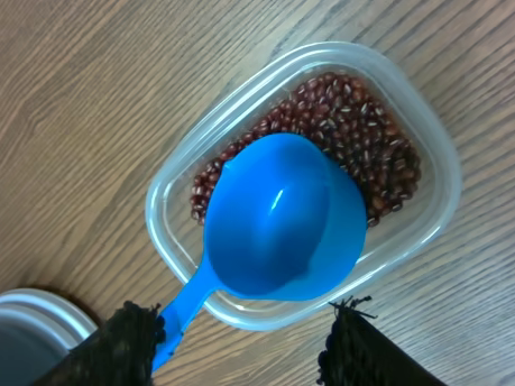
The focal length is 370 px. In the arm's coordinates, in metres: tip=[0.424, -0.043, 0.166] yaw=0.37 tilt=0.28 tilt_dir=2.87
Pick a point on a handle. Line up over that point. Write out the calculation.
Handle: at (183, 309)
Where the gripper would land: (297, 192)
Gap right in the picture: about -0.057 m
Gap up in the picture: about -0.061 m
Picture right, in the arm's axes = (cos(yaw), sin(yaw)) = (cos(0.37), sin(0.37)) = (0.932, 0.362)
Picture up, in the arm's axes = (-sin(yaw), cos(yaw)) = (-0.362, 0.932)
Move = gap right * picture right + gap up * picture up = -0.057 * (0.932, 0.362) + (-0.061) * (-0.362, 0.932) = (-0.031, -0.077) m
New position = tip + move = (0.424, -0.043) + (-0.031, -0.077) = (0.393, -0.120) m
Length of the move = sqrt((-0.031)^2 + (-0.077)^2) = 0.083 m
Lined up to begin with (within 0.02 m)? 0.083 >= 0.02, so no
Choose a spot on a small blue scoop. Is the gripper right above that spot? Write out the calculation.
Small blue scoop: at (285, 221)
Where the gripper would land: (297, 192)
Gap right in the picture: about -0.006 m
Gap up in the picture: about -0.018 m
Picture right, in the arm's axes = (cos(yaw), sin(yaw)) = (cos(0.37), sin(0.37)) = (0.932, 0.362)
Picture up, in the arm's axes = (-sin(yaw), cos(yaw)) = (-0.362, 0.932)
Move = gap right * picture right + gap up * picture up = -0.006 * (0.932, 0.362) + (-0.018) * (-0.362, 0.932) = (0.001, -0.019) m
New position = tip + move = (0.424, -0.043) + (0.001, -0.019) = (0.425, -0.062) m
Length of the move = sqrt(0.001^2 + (-0.019)^2) = 0.019 m
Lined up (within 0.02 m)? 0.019 < 0.02, so yes
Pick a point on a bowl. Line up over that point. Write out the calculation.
Bowl: at (410, 227)
Where the gripper would land: (297, 192)
Gap right in the picture: about 0.059 m
Gap up in the picture: about -0.007 m
Picture right, in the arm's axes = (cos(yaw), sin(yaw)) = (cos(0.37), sin(0.37)) = (0.932, 0.362)
Picture up, in the arm's axes = (-sin(yaw), cos(yaw)) = (-0.362, 0.932)
Move = gap right * picture right + gap up * picture up = 0.059 * (0.932, 0.362) + (-0.007) * (-0.362, 0.932) = (0.058, 0.015) m
New position = tip + move = (0.424, -0.043) + (0.058, 0.015) = (0.482, -0.028) m
Length of the move = sqrt(0.058^2 + 0.015^2) = 0.060 m
Lined up to begin with (within 0.02 m)? 0.060 >= 0.02, so no
